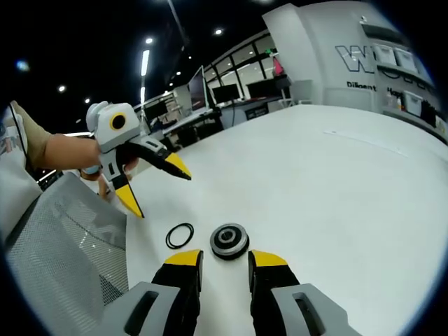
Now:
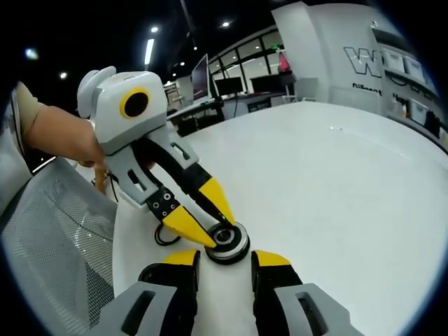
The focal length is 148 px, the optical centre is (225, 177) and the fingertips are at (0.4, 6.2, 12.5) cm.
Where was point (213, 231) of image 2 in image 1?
[218, 231]
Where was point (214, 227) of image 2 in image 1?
[219, 228]
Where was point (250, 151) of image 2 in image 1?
[248, 159]
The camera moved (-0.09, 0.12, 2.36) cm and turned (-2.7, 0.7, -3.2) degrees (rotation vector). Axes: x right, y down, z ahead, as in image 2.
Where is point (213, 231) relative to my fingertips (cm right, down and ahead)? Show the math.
Match in image 1: (218, 231)
Lens distortion: small
Corrected for the turn = (218, 231) rotated by (2.7, -0.7, 3.2) degrees = (214, 223)
Parallax in y = 223 − 231 = -8 px, too small to triangulate
Depth by eye ≈ 13.4 cm
Right of the camera ≈ -1.1 cm
Down from the camera ≈ 5.2 cm
Offset = (right, down, depth) − fingertips = (-1.1, 5.2, 13.4) − (0.4, 6.2, 12.5) = (-1.5, -1.0, 0.9) cm
Between the fingers? maybe
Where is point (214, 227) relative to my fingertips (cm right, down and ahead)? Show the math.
Match in image 1: (219, 228)
Lens distortion: small
Corrected for the turn = (219, 228) rotated by (2.7, -0.7, 3.2) degrees = (215, 220)
Parallax in y = 220 − 227 = -7 px, too small to triangulate
Depth by eye ≈ 13.8 cm
Right of the camera ≈ -1.1 cm
Down from the camera ≈ 4.9 cm
Offset = (right, down, depth) − fingertips = (-1.1, 4.9, 13.8) − (0.4, 6.2, 12.5) = (-1.5, -1.3, 1.3) cm
Between the fingers? maybe
